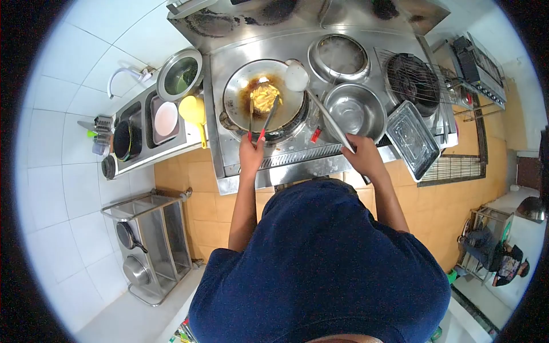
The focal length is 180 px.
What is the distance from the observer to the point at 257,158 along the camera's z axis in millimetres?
539

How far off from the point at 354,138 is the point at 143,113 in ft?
4.03

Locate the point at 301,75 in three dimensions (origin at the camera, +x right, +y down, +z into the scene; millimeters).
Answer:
(65, -361, 592)

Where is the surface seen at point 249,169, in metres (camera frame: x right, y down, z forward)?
(-0.105, -0.004, 0.525)

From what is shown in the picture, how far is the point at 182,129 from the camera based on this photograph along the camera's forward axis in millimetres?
820

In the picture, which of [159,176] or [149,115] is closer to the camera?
[149,115]

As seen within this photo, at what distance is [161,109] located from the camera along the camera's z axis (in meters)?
0.87

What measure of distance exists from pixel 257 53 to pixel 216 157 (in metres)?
1.08

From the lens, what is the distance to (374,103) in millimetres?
670

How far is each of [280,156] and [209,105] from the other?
0.41 m

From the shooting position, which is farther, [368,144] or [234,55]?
[234,55]

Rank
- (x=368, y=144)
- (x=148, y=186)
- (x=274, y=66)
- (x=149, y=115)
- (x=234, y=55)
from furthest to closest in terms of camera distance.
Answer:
(x=148, y=186) > (x=149, y=115) > (x=234, y=55) > (x=274, y=66) > (x=368, y=144)

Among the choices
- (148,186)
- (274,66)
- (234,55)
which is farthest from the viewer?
(148,186)

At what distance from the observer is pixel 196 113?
2.360ft

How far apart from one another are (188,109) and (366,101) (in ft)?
2.71

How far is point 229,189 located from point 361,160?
0.56 meters

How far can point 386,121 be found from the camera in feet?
2.08

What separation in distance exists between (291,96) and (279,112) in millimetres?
90

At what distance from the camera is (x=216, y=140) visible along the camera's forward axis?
0.75 m

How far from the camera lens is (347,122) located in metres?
0.75

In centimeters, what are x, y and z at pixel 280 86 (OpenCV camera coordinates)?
(-1.9, -37.0, 71.0)

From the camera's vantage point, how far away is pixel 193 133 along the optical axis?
0.81 meters
